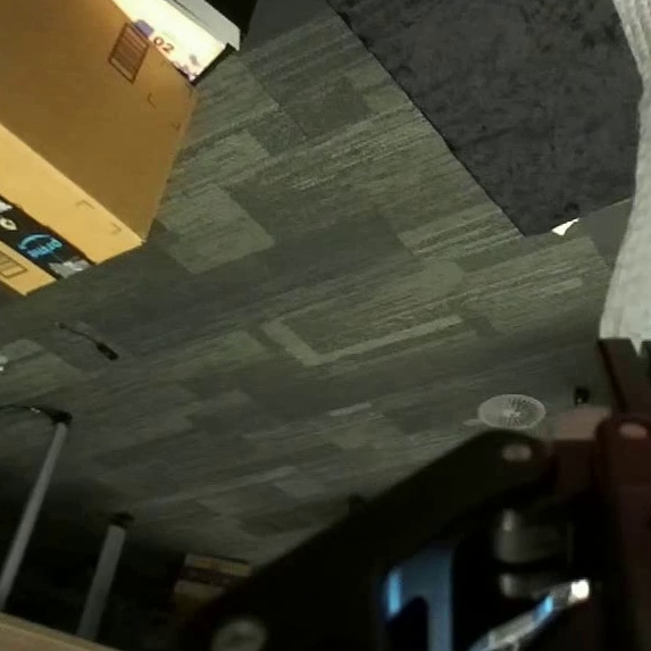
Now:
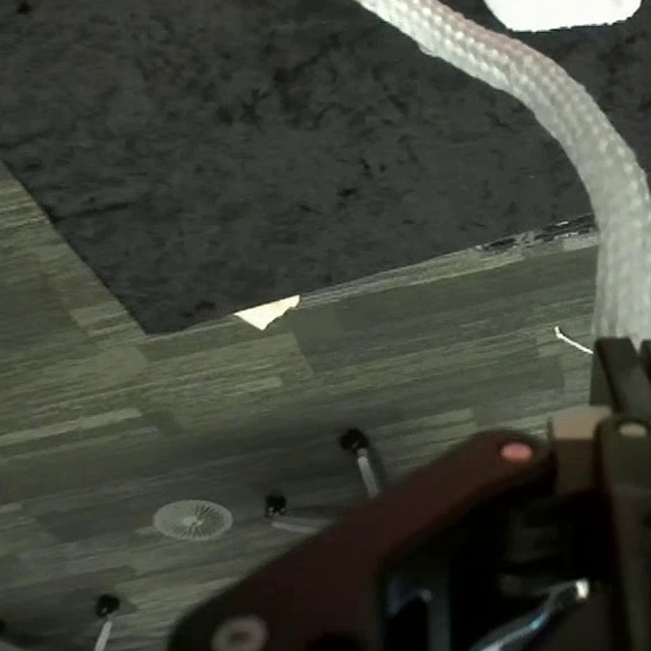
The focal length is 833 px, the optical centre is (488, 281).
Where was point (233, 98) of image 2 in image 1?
[596, 24]
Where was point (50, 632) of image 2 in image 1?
hidden
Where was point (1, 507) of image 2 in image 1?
[358, 405]
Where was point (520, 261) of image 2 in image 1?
out of view
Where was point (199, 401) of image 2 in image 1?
[510, 305]
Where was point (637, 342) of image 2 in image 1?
on the gripper
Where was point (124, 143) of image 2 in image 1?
[508, 78]
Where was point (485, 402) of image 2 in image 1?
out of view
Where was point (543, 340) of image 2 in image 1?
out of view
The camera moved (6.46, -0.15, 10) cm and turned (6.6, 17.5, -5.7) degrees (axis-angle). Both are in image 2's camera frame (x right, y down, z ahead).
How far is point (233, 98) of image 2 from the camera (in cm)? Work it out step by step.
Match in image 1: (596, 24)
Lens distortion: small
With the camera's turn undone = (596, 24) rotated by (-6.6, -17.5, 5.7) degrees = (360, 125)
Disparity in x = 360 − 233 = 127 px
Pixels from centre = 360 − 488 = -128 px
Depth = (focal length × move right − pixels from centre × move ahead) / disparity = (833 × 6.46 − (-128) × 10) / 127 = (5381.18 − (-1280)) / 127 = 6661.18 / 127 = 52.5 cm
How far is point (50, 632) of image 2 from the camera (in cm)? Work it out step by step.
Match in image 1: hidden, so can't triangulate
Depth by eye ≈ 261.4 cm
